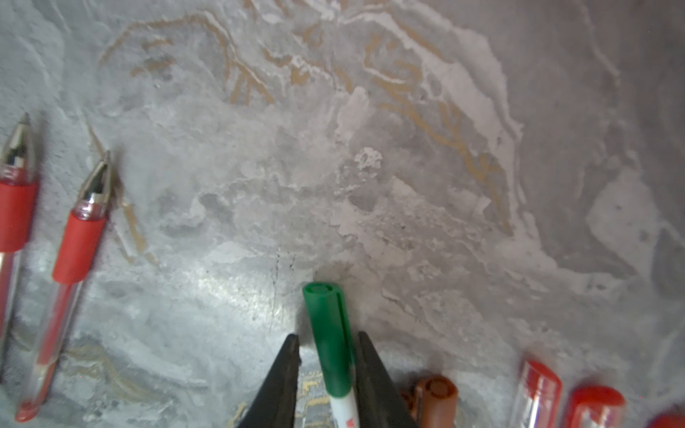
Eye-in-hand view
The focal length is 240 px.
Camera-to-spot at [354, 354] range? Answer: Around 0.094 m.
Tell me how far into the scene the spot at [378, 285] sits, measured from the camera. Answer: It's about 0.092 m away.
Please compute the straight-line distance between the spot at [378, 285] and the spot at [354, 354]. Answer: The distance is about 0.027 m.
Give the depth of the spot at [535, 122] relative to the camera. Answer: Somewhere near 0.076 m.
